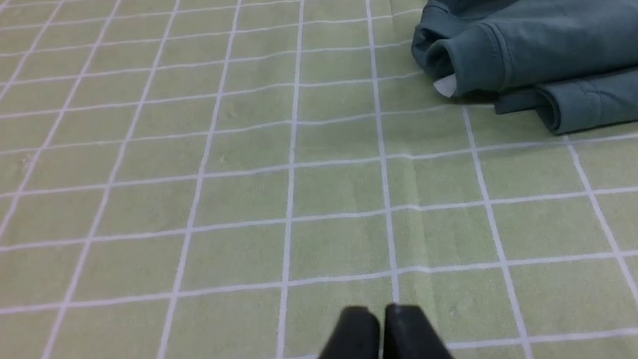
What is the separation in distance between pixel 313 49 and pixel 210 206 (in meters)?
0.150

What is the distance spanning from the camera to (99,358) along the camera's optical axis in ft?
0.896

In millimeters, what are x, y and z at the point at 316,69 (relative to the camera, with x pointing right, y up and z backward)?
(-1, 68, -418)

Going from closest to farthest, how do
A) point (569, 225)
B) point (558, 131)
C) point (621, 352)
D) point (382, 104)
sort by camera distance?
point (621, 352)
point (569, 225)
point (558, 131)
point (382, 104)

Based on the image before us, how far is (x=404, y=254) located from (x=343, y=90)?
13.6cm

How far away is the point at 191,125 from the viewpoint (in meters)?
0.388

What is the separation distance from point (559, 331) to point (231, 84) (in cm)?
24.8

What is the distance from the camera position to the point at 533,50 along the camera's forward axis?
1.070 ft

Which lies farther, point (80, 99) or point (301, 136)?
point (80, 99)

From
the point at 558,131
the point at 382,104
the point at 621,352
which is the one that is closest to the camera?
the point at 621,352

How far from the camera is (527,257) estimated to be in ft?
0.920

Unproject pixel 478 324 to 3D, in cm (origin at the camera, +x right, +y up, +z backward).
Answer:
(6.2, -5.7, -25.9)

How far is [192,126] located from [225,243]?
100 millimetres

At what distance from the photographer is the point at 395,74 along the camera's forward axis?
0.403 meters

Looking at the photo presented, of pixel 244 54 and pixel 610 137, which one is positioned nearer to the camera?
pixel 610 137

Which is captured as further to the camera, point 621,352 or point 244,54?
point 244,54

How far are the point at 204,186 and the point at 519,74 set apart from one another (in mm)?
169

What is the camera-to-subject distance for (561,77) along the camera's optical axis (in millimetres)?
335

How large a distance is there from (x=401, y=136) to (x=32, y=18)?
321mm

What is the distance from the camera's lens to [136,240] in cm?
32.2

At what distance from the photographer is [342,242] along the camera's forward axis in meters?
0.303

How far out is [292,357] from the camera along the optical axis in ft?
0.853

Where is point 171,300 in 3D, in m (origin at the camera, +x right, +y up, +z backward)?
(-0.062, -0.051, -0.291)
